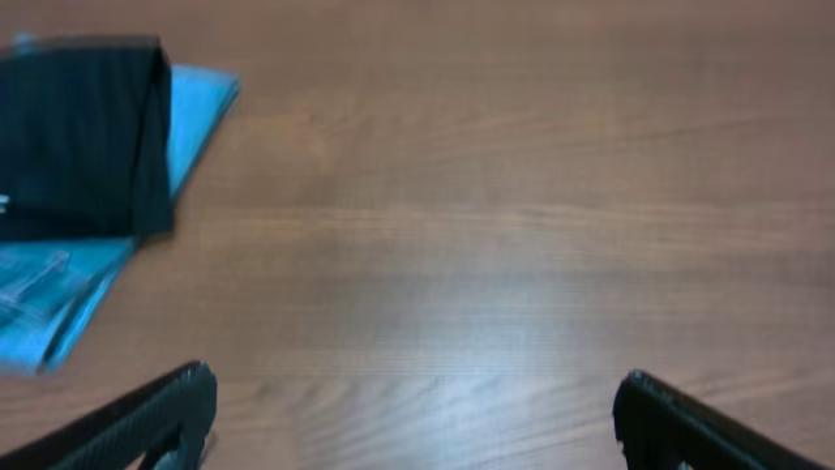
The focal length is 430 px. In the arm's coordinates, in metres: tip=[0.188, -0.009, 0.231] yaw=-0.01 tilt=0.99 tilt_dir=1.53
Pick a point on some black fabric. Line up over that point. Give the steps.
Black fabric: at (85, 89)
Going straight down, the gripper lands at: (399, 456)
Offset right in the picture ≈ -0.286 m
Offset up in the picture ≈ 0.277 m
Picture right, in the arm's axes = (cos(yaw), sin(yaw)) = (cos(-0.01), sin(-0.01)) = (1.000, -0.010)
Picture up, in the arm's axes = (-sin(yaw), cos(yaw)) = (0.010, 1.000)
Move = offset right × picture right + offset up × picture up = -0.286 × (1.000, -0.010) + 0.277 × (0.010, 1.000) = (-0.283, 0.280) m
New position = tip + move = (0.188, -0.009) + (-0.283, 0.280) = (-0.095, 0.271) m
Distance to move = √((-0.283)² + 0.280²) = 0.398 m
Lined up already (within 0.02 m)? 0.398 ≥ 0.02, so no
